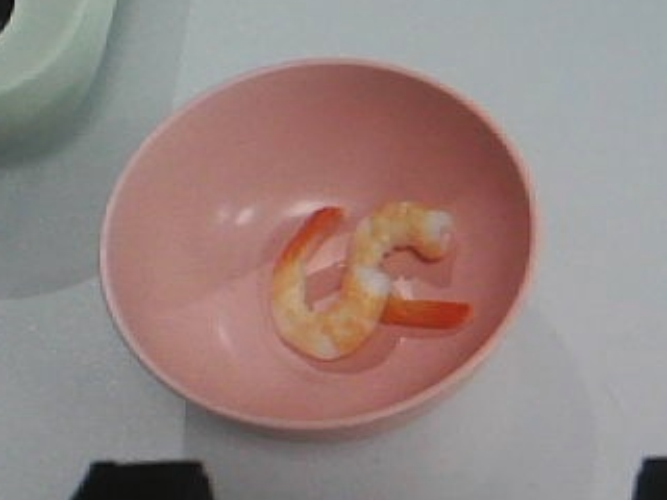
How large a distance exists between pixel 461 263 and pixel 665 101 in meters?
0.12

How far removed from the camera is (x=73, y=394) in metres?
0.36

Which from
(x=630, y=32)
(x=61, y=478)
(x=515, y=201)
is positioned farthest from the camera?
(x=630, y=32)

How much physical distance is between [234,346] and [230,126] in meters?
0.07

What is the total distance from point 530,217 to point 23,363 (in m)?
0.18

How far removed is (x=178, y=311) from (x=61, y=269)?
0.236ft

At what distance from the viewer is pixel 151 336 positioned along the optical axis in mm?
315

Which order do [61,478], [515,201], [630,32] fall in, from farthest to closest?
[630,32] > [61,478] > [515,201]

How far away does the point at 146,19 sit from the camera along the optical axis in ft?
1.48

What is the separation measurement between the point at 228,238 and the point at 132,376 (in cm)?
5.8

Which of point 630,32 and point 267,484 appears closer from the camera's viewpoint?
point 267,484

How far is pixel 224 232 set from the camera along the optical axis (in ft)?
1.18

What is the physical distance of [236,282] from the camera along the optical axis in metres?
0.36

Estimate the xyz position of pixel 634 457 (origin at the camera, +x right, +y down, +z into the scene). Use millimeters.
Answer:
(98, 68, 330)

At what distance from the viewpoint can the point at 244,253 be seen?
0.36 m

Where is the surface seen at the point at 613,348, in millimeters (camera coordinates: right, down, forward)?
(97, 34, 351)

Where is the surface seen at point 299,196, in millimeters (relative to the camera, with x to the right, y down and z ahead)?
(-12, -19, 370)

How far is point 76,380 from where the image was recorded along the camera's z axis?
36.4 centimetres

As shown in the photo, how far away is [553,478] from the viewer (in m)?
0.33

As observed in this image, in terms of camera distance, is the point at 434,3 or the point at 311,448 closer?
the point at 311,448

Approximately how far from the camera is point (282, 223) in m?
0.37

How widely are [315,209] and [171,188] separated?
0.05m

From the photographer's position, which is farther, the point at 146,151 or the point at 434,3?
the point at 434,3
